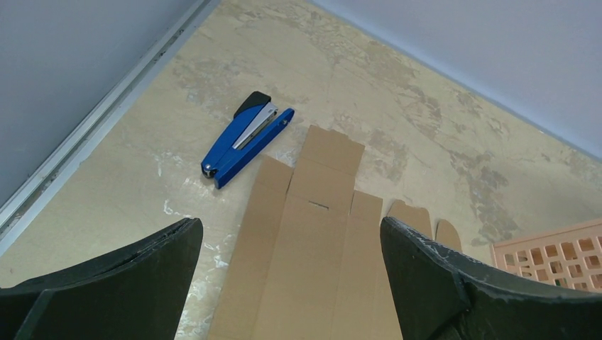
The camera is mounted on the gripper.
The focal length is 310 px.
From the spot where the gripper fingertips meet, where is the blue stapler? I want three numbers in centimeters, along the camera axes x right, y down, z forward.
(-5.6, -9.1, 26.3)
